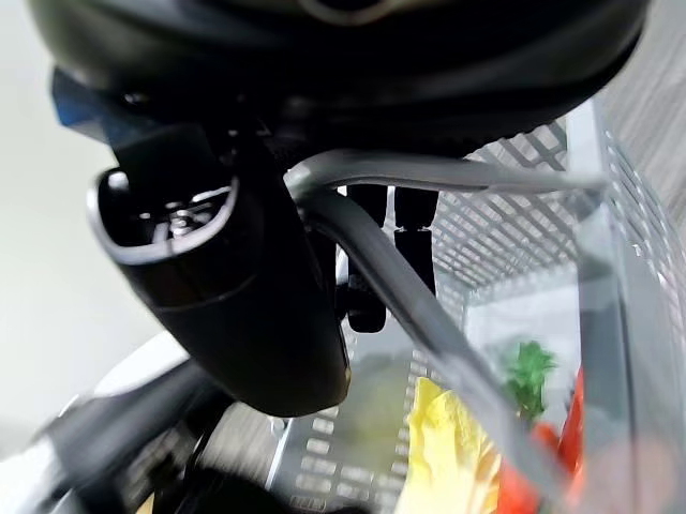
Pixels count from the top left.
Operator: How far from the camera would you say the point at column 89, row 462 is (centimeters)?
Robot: 11.8 cm.
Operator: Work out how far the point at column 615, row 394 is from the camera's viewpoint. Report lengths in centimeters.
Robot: 11.7 cm.
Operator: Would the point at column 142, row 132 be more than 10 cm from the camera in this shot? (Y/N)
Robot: N.
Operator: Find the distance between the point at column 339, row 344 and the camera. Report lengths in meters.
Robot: 0.082 m.
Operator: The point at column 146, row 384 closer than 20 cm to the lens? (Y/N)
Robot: Y.
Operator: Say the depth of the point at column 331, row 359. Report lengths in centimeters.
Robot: 8.0 cm.
